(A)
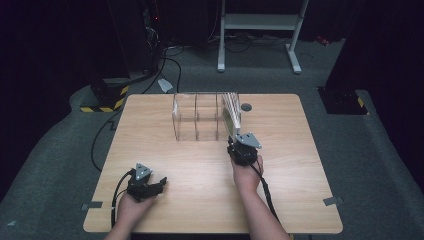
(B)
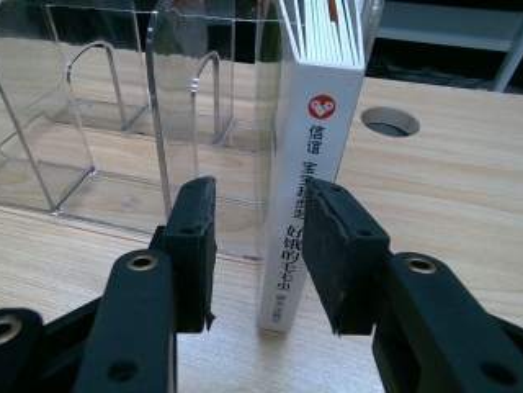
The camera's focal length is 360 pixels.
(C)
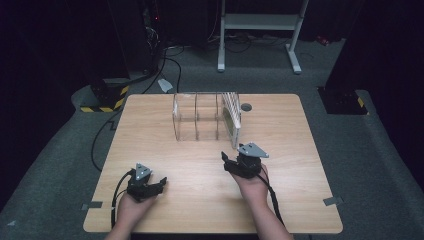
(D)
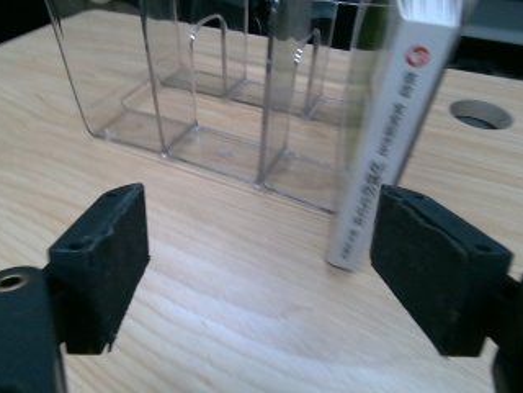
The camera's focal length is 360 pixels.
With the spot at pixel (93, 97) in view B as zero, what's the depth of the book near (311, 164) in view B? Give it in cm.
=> -22.8 cm
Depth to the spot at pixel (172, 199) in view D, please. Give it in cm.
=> 24.0 cm
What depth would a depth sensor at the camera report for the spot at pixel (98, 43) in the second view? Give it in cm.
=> 22.3 cm
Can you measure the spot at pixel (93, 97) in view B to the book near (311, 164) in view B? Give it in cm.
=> 29.9 cm
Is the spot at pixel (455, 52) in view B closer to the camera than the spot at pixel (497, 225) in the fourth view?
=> no
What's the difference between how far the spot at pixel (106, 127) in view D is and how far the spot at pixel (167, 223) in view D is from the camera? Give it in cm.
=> 7.0 cm
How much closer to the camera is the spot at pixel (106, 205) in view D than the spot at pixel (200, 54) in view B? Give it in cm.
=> 11.7 cm
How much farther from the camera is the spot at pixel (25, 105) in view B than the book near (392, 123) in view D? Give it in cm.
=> 3.6 cm
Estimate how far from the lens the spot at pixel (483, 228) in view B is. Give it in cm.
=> 23.5 cm
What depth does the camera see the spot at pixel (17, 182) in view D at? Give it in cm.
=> 24.8 cm
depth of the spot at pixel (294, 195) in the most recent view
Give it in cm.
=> 24.5 cm
